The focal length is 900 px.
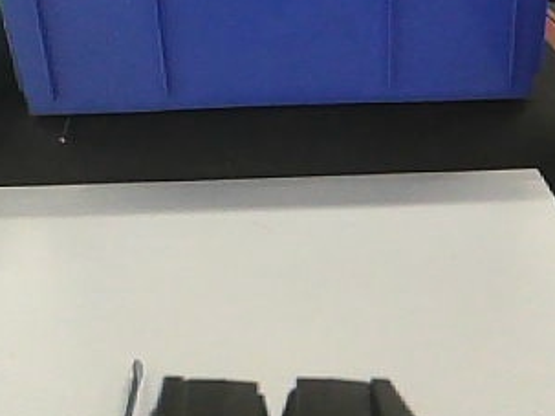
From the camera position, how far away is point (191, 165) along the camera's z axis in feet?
2.498

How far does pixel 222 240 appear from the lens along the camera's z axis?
654 millimetres

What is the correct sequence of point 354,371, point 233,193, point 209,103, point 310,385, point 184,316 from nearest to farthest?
point 310,385 < point 354,371 < point 184,316 < point 233,193 < point 209,103

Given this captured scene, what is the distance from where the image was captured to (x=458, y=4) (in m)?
0.733

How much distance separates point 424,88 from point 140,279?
306 millimetres

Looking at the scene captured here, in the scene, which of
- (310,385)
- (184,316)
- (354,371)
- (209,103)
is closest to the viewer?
(310,385)

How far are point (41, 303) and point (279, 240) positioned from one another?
17.0cm

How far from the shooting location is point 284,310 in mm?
564

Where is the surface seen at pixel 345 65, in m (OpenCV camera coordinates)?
(0.057, -0.121, 0.762)

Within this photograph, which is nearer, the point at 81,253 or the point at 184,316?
the point at 184,316

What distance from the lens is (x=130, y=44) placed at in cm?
76.3

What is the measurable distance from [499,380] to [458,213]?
0.209 meters

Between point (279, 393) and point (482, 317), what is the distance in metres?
0.137

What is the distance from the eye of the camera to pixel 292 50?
0.759 metres

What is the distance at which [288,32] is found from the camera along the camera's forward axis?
29.60 inches

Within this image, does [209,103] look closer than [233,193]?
No

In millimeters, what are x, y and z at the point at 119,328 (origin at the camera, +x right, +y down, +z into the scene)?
(-96, 73, 554)

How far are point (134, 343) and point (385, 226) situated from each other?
8.44 inches

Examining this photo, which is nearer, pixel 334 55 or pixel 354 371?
pixel 354 371

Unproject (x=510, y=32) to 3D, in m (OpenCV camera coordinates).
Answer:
(0.189, -0.144, 0.740)

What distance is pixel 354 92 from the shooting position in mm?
772

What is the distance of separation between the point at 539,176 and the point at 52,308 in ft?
1.281

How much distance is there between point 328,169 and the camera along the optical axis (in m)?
0.752
